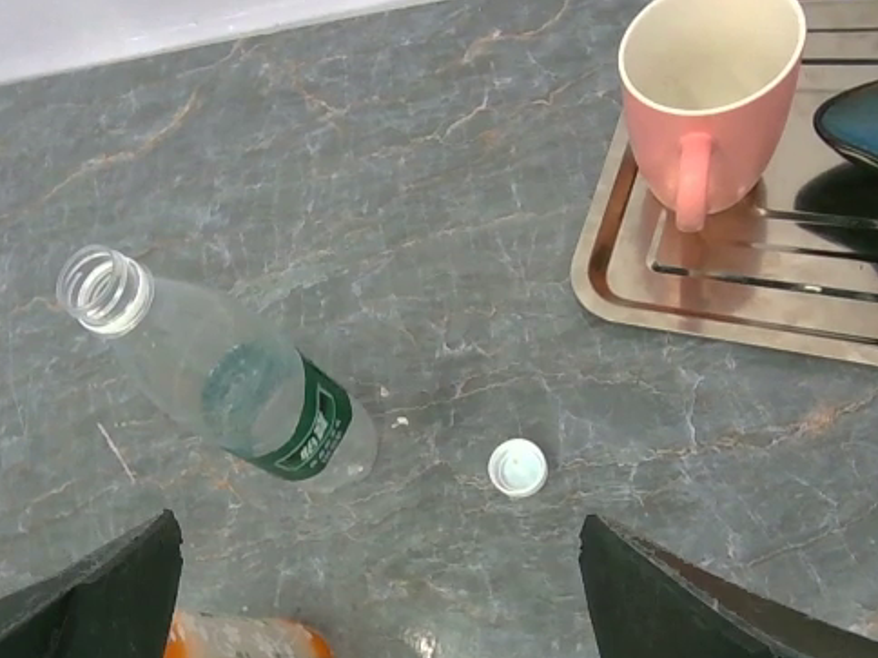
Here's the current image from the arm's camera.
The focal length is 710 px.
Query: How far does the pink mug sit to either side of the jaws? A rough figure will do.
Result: 172 millimeters to the right
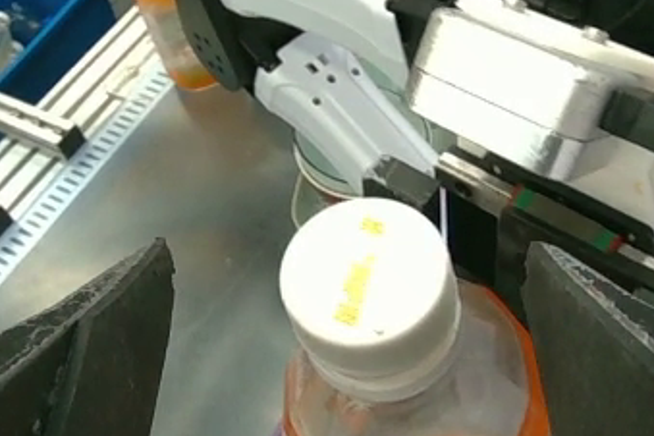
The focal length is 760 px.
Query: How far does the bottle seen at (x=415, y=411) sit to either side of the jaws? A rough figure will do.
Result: 13 millimeters to the right
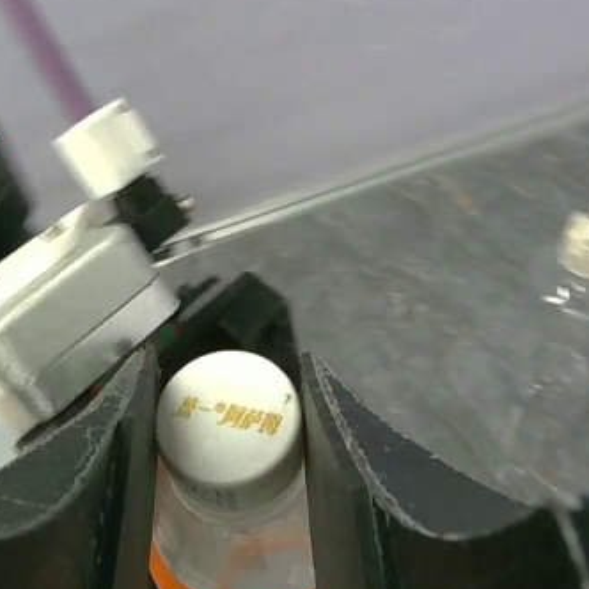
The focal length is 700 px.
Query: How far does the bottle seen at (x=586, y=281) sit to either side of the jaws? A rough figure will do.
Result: 212 millimeters to the right
